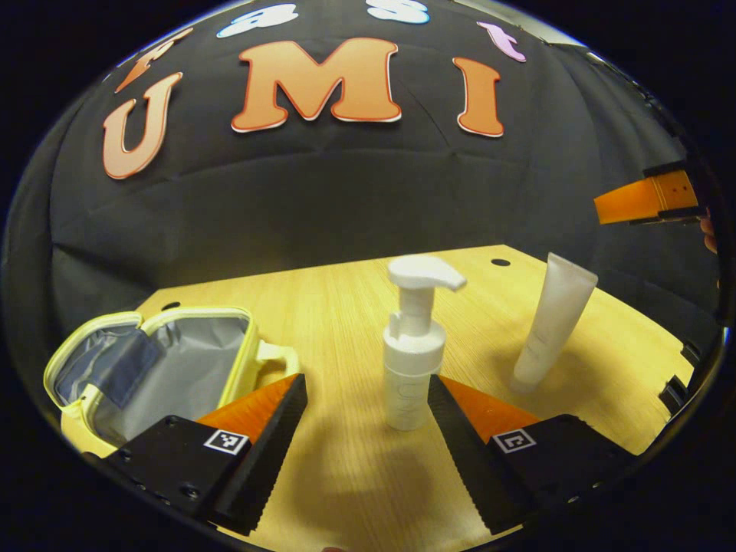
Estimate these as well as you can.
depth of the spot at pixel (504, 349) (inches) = 11.7
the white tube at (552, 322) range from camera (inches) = 6.9
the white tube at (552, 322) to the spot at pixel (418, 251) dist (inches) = 20.7
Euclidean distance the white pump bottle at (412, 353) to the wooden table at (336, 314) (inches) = 12.0
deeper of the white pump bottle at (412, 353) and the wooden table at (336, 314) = wooden table
